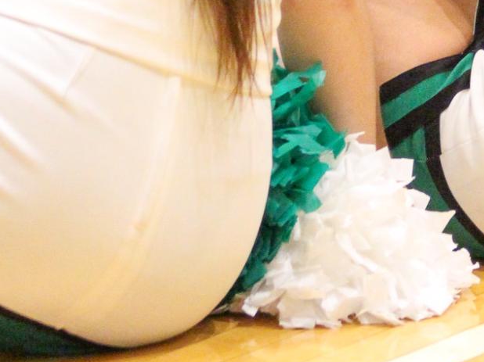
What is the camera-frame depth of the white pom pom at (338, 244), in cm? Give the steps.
Opposite edges: (407, 159), (286, 328)
Physical size across the line of sight ~ 18.5 cm
Apparent size = sqrt((407 - 286)**2 + (328 - 159)**2) = 208 px
Focal length ~ 4290 px
Distance = focal length * physical size / apparent size = 4290 * 18.5 / 208 = 381.6 cm
